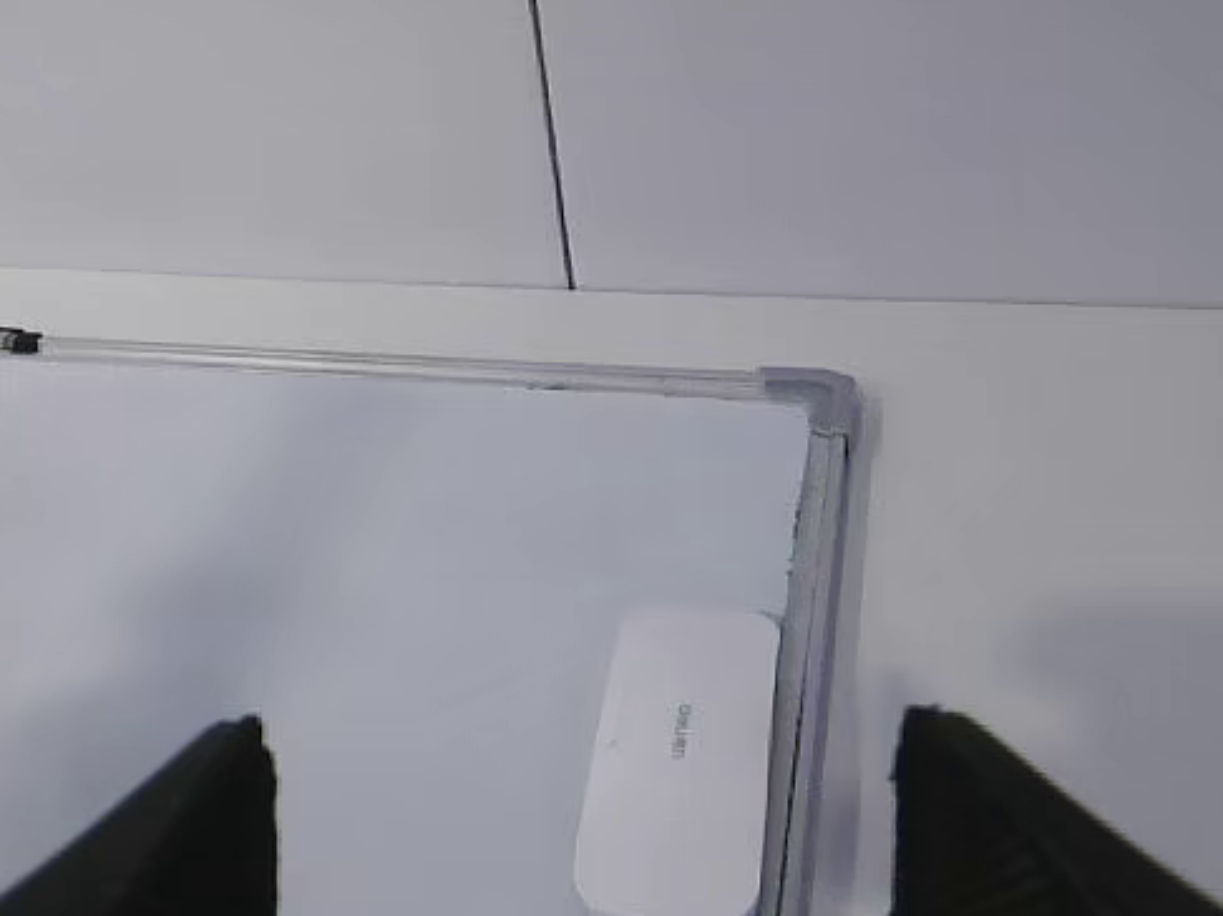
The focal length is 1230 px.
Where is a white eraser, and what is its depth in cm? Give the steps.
Position in the image: (675, 798)
Edge pixels: (593, 765), (766, 779)
Apparent size = sqrt((766 - 593)**2 + (779 - 765)**2) = 174 px
Real size ~ 5.9 cm
Depth = focal length * real size / apparent size = 1230 * 5.9 / 174 = 41.7 cm
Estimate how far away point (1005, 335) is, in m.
0.630
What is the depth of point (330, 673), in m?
0.507
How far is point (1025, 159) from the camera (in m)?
0.597
